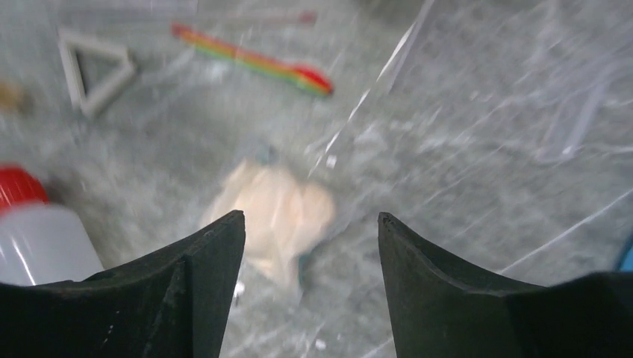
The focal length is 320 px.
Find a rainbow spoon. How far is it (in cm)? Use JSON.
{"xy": [304, 76], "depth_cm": 25.7}
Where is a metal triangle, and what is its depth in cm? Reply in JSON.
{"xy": [75, 42], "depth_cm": 26.9}
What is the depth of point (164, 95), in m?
0.268
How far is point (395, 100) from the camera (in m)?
0.255
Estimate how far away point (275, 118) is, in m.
0.261
